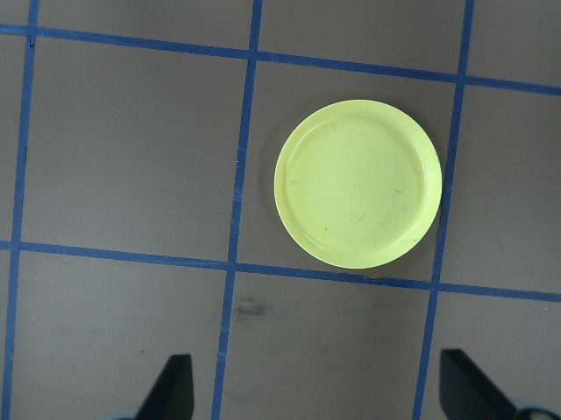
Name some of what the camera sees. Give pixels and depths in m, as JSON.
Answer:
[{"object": "yellow plate", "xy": [358, 181], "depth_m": 0.458}]

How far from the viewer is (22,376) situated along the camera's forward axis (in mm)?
468

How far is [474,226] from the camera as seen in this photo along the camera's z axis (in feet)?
1.54

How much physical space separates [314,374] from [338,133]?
283 mm

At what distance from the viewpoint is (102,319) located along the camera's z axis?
46.5 centimetres

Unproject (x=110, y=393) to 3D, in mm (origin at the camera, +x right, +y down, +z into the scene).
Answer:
(-203, 215, 473)

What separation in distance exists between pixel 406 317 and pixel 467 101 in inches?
10.13

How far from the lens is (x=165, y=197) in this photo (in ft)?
1.50

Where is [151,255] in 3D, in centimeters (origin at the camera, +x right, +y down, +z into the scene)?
(-15.1, 5.3, 46.1)

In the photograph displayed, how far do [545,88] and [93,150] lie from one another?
51.5 centimetres

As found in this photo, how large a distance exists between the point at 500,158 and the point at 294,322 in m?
0.30

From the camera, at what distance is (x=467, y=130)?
0.46m

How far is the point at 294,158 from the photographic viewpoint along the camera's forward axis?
45.2 cm

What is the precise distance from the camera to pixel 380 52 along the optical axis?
45.1 cm

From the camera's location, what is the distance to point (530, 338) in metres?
0.48
